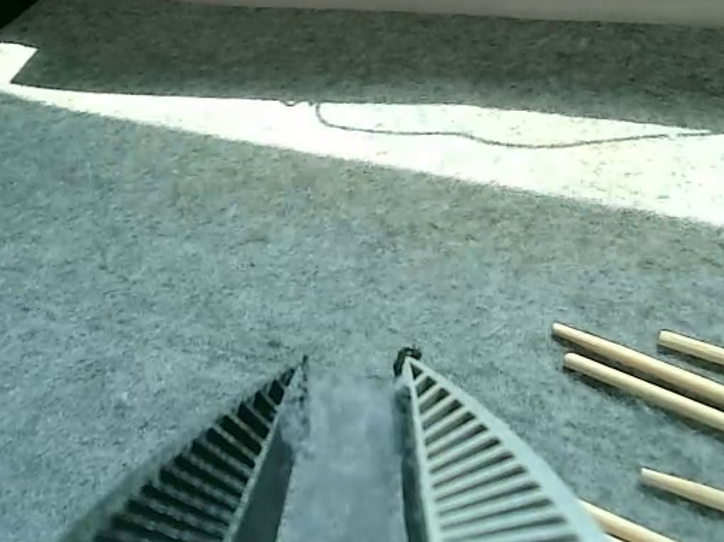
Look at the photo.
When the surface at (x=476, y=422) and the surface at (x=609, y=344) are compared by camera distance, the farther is the surface at (x=609, y=344).
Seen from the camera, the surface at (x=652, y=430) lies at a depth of 9 inches.
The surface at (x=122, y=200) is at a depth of 13 inches.
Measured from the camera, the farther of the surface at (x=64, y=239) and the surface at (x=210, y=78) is the surface at (x=210, y=78).
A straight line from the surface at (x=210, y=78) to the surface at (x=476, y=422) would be 14 inches long.
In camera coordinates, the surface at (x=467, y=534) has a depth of 3 inches.
